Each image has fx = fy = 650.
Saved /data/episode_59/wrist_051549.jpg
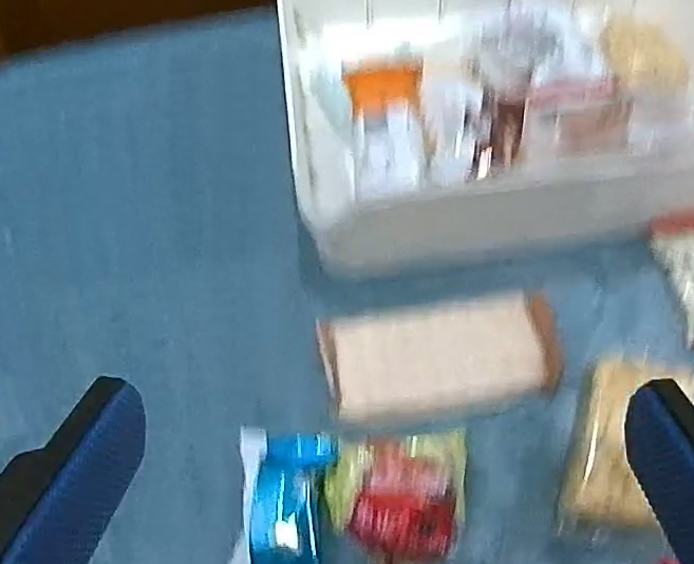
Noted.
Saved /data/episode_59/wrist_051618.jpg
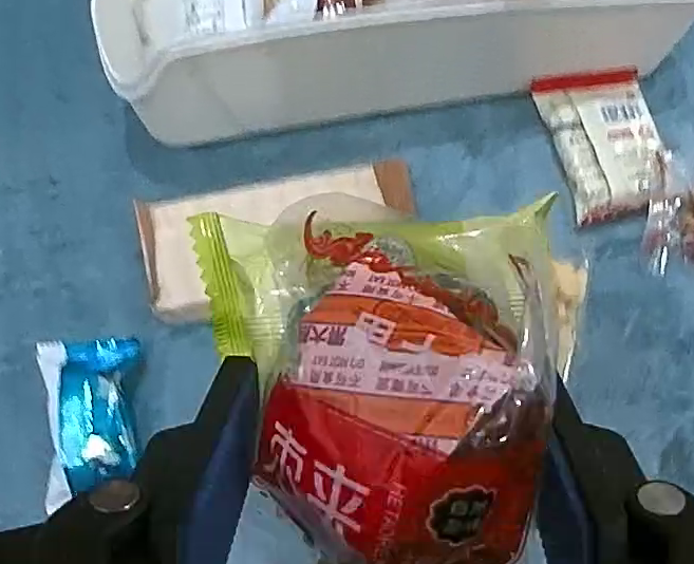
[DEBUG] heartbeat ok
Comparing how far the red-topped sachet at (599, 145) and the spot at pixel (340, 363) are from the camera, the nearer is the spot at pixel (340, 363).
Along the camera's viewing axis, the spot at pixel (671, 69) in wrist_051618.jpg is 34.7cm out.
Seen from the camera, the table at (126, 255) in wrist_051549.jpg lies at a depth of 39.3cm.
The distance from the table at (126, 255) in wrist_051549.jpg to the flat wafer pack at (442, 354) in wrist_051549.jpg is 20.4cm.
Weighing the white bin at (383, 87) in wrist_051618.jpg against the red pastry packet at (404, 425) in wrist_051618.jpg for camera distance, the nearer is the red pastry packet.
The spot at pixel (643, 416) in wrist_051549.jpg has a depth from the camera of 10.3cm.
